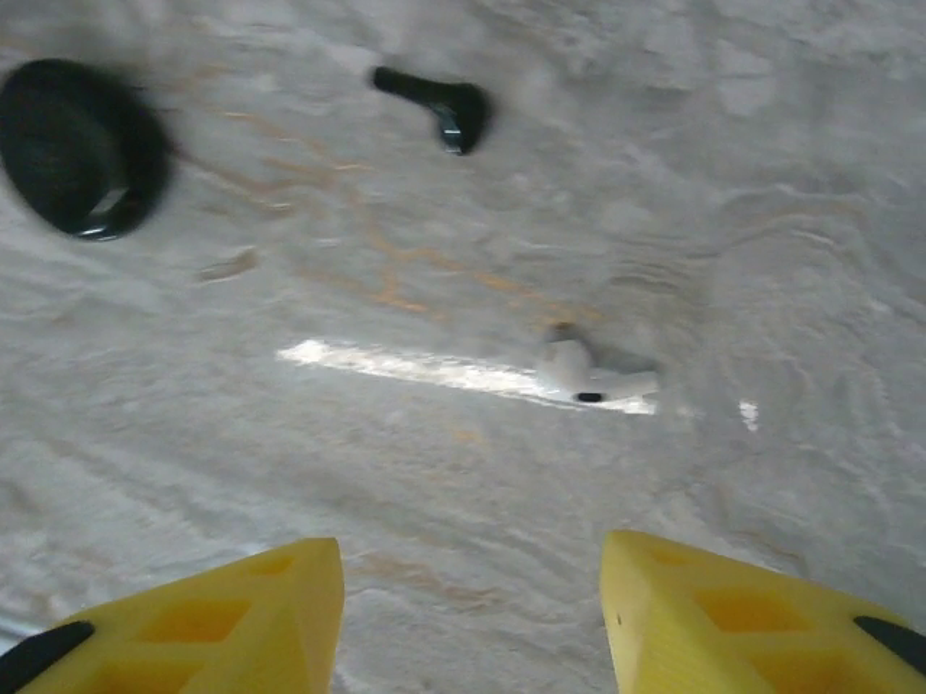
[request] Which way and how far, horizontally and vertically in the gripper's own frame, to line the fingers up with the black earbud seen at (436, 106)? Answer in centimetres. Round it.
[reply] left: 1 centimetre / up: 7 centimetres
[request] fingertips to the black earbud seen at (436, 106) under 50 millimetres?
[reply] no
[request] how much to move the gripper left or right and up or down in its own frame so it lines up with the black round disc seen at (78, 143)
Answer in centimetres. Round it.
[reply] left: 10 centimetres / up: 6 centimetres
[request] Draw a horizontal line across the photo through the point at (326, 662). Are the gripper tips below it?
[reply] no
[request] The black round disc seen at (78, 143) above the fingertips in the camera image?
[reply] yes
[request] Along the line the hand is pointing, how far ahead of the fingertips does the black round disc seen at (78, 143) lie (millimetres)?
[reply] 91 millimetres
